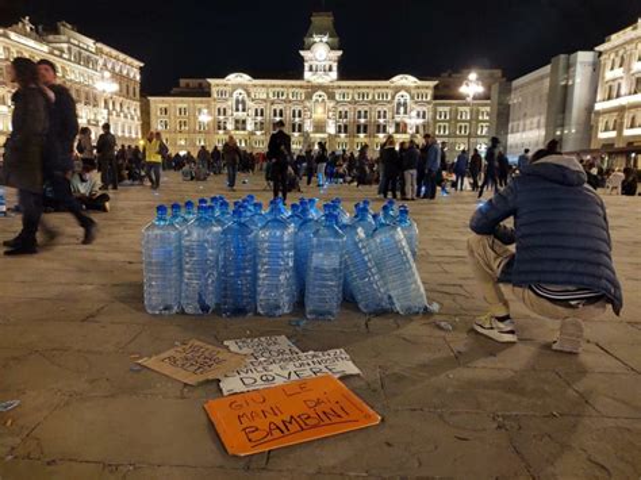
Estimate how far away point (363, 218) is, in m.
4.186
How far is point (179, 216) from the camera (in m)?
3.980
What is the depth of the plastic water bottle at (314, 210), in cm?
456.2
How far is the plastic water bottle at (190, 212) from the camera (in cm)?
404.5
